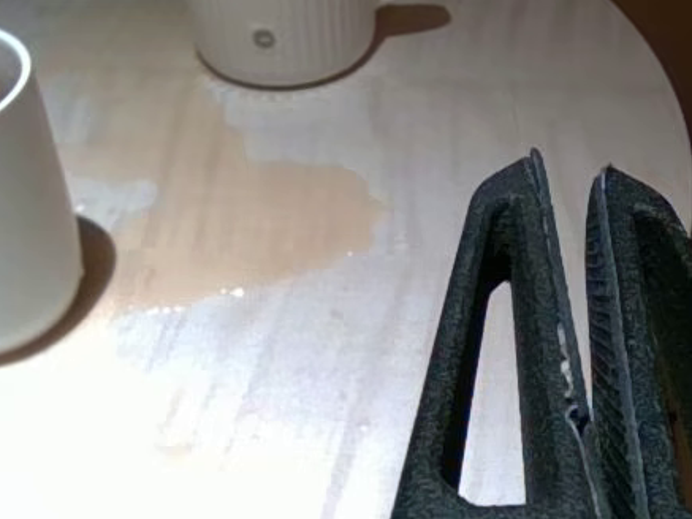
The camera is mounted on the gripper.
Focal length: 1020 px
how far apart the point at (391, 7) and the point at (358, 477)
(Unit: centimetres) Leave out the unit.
31.5
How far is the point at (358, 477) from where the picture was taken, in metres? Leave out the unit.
0.346
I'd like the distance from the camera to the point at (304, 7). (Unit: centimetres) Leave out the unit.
48.5
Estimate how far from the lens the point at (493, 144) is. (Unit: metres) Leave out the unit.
0.475
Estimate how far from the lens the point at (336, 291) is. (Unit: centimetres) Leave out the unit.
41.0
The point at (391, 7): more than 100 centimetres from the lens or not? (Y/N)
N.
